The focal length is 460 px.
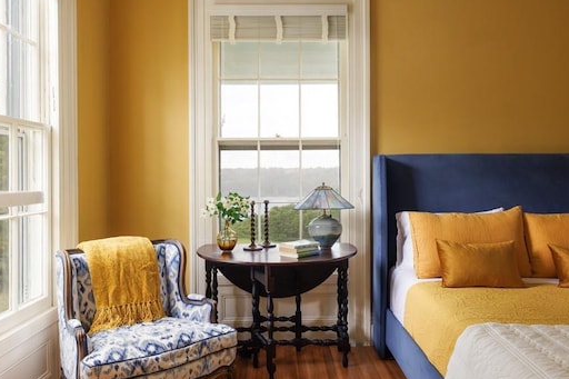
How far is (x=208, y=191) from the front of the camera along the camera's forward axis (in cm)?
353

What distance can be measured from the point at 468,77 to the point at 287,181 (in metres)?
1.62

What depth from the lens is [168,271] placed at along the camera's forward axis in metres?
2.90

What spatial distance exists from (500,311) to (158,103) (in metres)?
2.69

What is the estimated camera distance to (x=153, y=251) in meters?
2.83

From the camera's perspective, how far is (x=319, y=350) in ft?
11.3

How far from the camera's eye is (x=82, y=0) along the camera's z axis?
9.80 ft

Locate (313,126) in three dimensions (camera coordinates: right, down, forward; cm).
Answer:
(23, -50, 361)

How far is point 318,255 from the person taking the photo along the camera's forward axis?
309 centimetres

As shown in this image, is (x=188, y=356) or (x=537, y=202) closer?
(x=188, y=356)

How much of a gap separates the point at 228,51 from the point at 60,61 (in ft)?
4.13

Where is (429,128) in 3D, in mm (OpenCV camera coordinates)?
(1120, -473, 3505)

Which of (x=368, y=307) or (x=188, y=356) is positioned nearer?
(x=188, y=356)

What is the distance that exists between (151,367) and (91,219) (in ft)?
4.41

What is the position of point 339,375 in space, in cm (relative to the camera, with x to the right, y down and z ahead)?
(36, 122, 305)

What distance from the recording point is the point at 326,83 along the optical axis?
3.59 metres

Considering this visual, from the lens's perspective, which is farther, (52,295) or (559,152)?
(559,152)

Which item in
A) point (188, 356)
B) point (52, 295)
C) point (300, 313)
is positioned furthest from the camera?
point (300, 313)

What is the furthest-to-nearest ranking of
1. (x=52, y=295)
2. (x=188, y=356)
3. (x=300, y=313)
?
(x=300, y=313), (x=52, y=295), (x=188, y=356)

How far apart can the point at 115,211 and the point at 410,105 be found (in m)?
2.42

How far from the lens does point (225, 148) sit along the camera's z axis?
360cm

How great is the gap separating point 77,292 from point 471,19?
3327 millimetres

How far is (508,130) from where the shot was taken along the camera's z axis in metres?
3.51
